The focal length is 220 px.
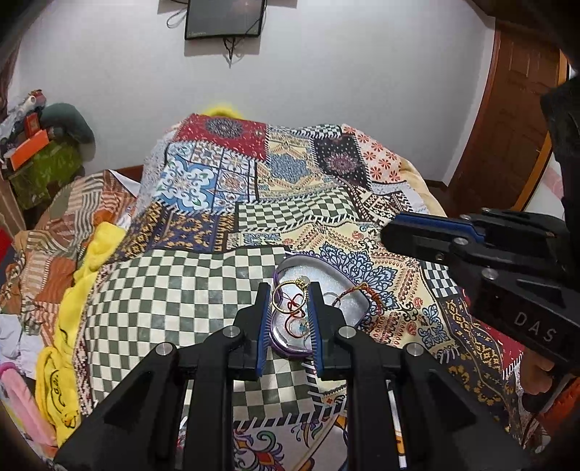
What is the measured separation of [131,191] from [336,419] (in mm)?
878

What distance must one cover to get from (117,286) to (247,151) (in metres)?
0.436

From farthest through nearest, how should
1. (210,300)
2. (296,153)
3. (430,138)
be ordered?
1. (430,138)
2. (296,153)
3. (210,300)

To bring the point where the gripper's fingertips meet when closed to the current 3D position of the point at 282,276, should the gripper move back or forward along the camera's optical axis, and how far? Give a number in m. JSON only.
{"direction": "forward", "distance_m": 0.098}

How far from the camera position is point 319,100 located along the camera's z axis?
1199 millimetres

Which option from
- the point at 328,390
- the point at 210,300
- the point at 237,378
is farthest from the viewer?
the point at 210,300

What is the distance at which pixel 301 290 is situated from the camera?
0.703 ft

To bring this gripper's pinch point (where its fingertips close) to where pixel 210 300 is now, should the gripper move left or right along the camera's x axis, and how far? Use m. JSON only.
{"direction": "left", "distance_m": 0.081}

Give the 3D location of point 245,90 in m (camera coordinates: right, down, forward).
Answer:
(-0.260, -0.821, 1.066)

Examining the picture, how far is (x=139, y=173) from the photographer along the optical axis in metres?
0.664

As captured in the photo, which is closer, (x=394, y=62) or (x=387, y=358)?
(x=387, y=358)

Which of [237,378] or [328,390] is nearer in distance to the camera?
[237,378]

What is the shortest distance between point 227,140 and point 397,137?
4.833 feet

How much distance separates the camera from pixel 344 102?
122.9cm

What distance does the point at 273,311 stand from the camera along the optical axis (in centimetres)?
20.1

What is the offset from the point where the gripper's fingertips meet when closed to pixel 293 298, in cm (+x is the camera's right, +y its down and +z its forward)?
(0.2, 2.8, 8.0)

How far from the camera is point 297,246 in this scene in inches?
10.93

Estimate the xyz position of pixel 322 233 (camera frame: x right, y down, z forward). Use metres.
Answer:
(0.044, 0.000, 0.311)

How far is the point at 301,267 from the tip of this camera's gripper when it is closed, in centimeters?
10.5

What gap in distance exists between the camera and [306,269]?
0.234m

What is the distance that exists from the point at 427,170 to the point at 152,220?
2.188 meters

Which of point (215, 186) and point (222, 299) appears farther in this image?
point (215, 186)

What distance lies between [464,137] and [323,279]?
2.239 m

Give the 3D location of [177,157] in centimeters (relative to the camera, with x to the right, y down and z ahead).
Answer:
(-23.2, -15.6, 39.5)

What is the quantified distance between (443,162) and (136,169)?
236.1cm

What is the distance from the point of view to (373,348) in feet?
0.225

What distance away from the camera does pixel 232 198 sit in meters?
0.411
